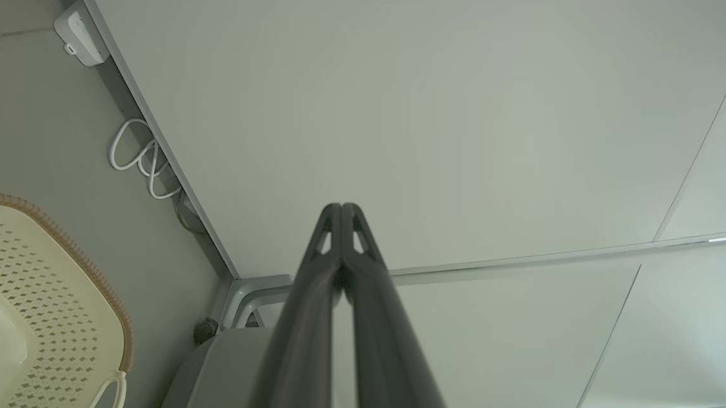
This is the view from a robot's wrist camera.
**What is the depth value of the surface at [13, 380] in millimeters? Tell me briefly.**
It's 375 mm away.

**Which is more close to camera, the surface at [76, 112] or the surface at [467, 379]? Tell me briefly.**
Pretty sure it's the surface at [76, 112].

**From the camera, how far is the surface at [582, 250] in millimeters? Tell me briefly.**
I'd say 870 mm.

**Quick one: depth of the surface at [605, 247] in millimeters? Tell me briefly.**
The camera is 866 mm from the surface at [605, 247].

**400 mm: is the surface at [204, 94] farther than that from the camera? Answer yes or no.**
yes

